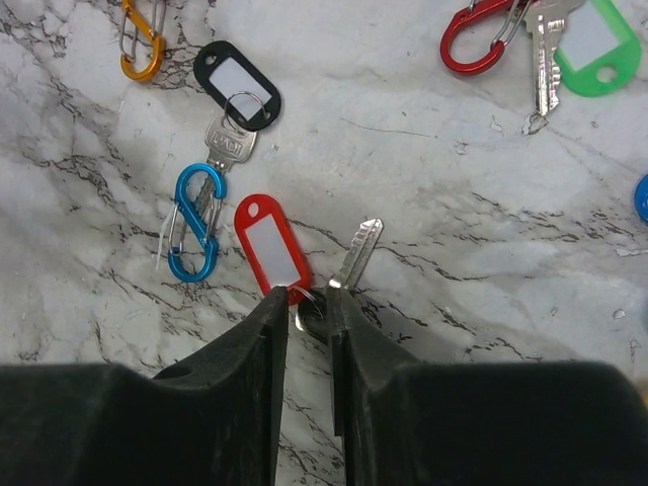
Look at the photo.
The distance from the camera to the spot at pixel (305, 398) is 0.160 m.
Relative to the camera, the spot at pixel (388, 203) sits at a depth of 0.151 m.
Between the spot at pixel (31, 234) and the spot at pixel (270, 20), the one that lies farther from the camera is the spot at pixel (31, 234).
